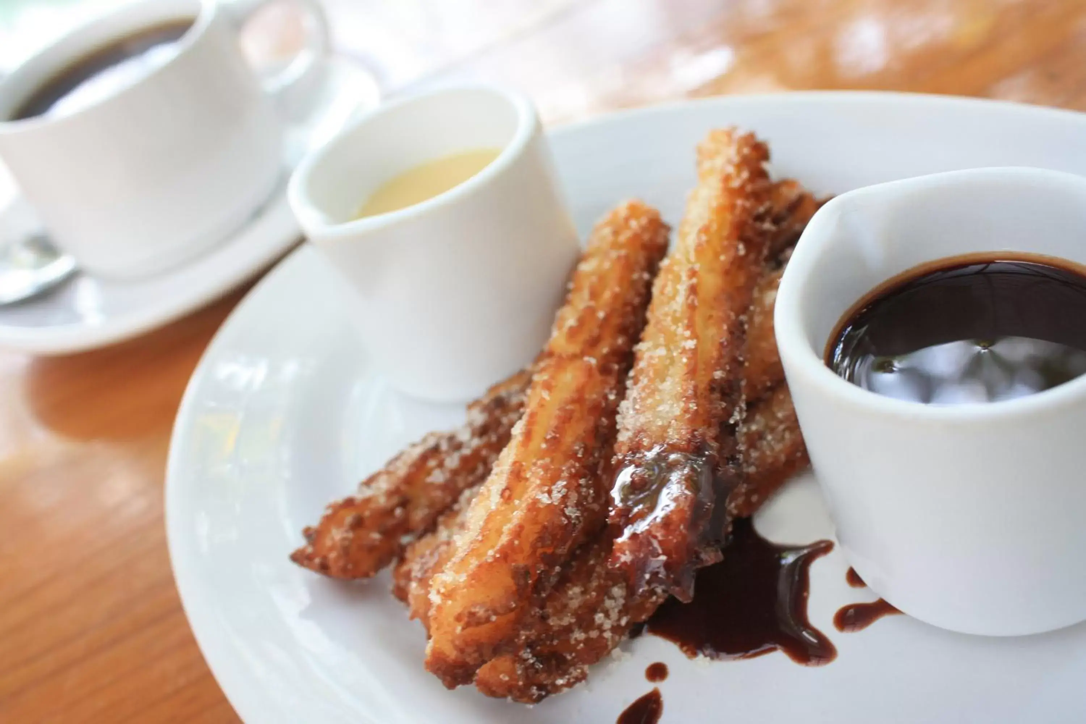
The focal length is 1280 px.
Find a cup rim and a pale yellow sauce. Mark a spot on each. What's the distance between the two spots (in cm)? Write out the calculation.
Cup rim: pixel (426, 205), depth ≈ 27.9 cm
Pale yellow sauce: pixel (427, 181), depth ≈ 32.2 cm
Offset in the image plane ≈ 1.2 cm
Depth offset = 32.2 − 27.9 = 4.3 cm
Distance = √(offset in the image plane² + depth offset²) = √(1.2² + 4.3²) = 4.5 cm
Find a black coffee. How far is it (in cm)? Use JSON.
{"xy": [103, 72], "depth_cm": 37.6}
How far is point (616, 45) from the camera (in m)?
0.421
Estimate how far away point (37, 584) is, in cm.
30.4
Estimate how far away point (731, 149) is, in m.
0.285
